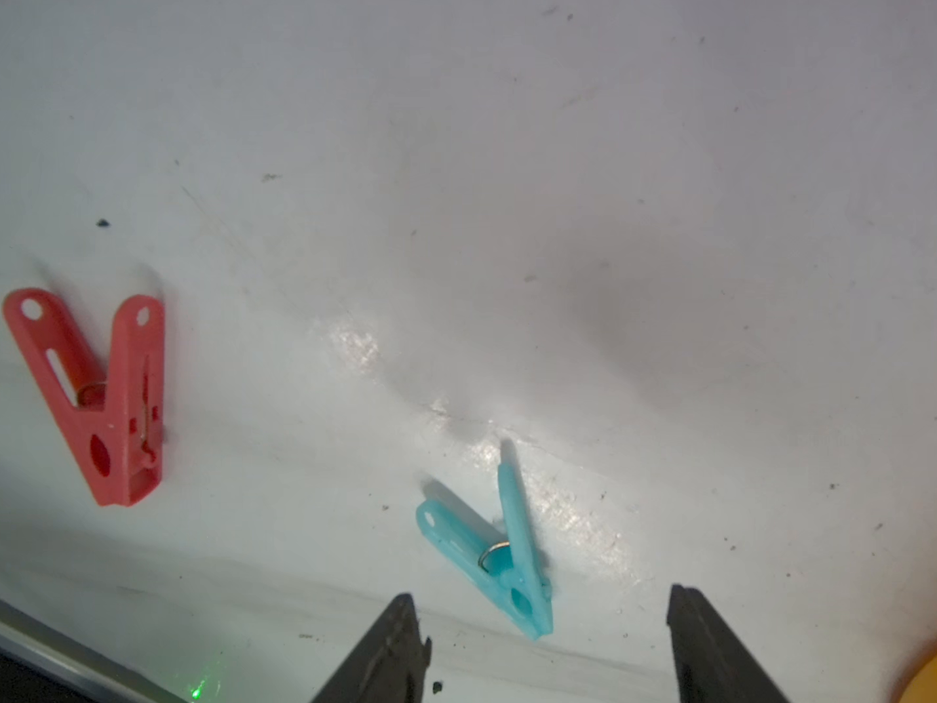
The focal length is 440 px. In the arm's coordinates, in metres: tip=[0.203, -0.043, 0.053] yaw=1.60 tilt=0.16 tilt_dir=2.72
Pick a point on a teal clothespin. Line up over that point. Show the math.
Teal clothespin: at (503, 568)
Where the gripper would land: (520, 487)
Offset right in the picture ≈ -0.006 m
Offset up in the picture ≈ -0.025 m
Picture right, in the arm's axes = (cos(yaw), sin(yaw)) = (cos(1.60), sin(1.60)) = (-0.029, 1.000)
Picture up, in the arm's axes = (-sin(yaw), cos(yaw)) = (-1.000, -0.029)
Move = offset right × picture right + offset up × picture up = -0.006 × (-0.029, 1.000) + (-0.025) × (-1.000, -0.029) = (0.025, -0.005) m
Target = tip + move = (0.203, -0.043) + (0.025, -0.005) = (0.228, -0.048) m
Length of the move = √(0.025² + (-0.005)²) = 0.025 m
Already lined up (within 0.02 m)? 0.025 ≥ 0.02, so no
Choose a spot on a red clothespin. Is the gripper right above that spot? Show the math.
Red clothespin: at (110, 423)
Where the gripper would land: (520, 487)
Offset right in the picture ≈ -0.105 m
Offset up in the picture ≈ 0.028 m
Picture right, in the arm's axes = (cos(yaw), sin(yaw)) = (cos(1.60), sin(1.60)) = (-0.029, 1.000)
Picture up, in the arm's axes = (-sin(yaw), cos(yaw)) = (-1.000, -0.029)
Move = offset right × picture right + offset up × picture up = -0.105 × (-0.029, 1.000) + 0.028 × (-1.000, -0.029) = (-0.025, -0.106) m
Target = tip + move = (0.203, -0.043) + (-0.025, -0.106) = (0.178, -0.149) m
Length of the move = √((-0.025)² + (-0.106)²) = 0.109 m
Lined up (within 0.02 m)? 0.109 ≥ 0.02, so no
